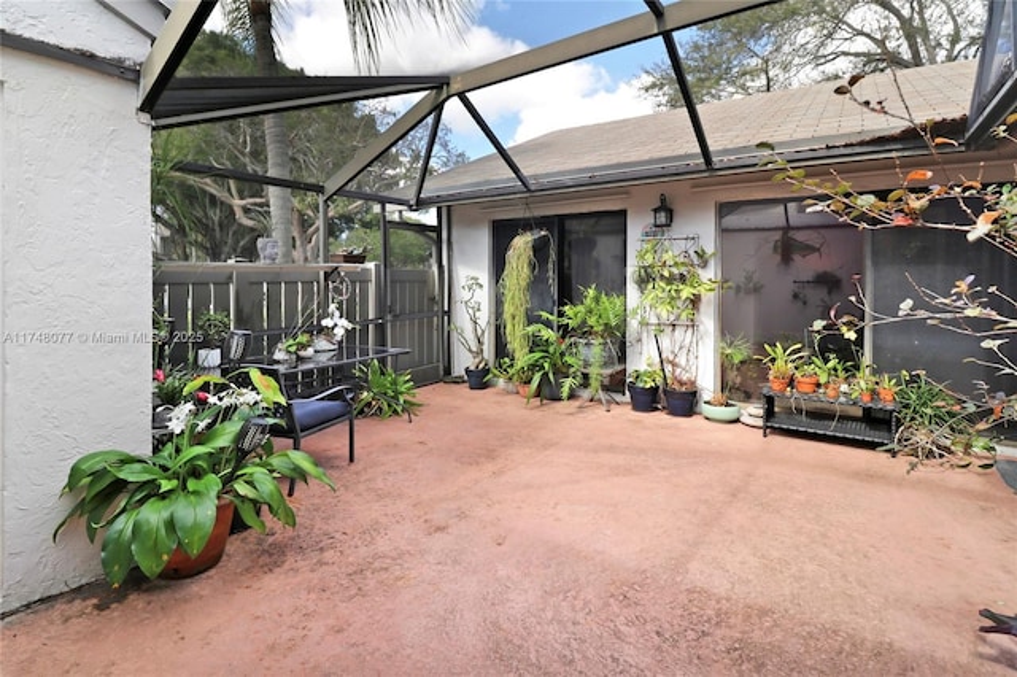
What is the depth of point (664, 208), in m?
5.250
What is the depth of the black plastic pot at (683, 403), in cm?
509.0
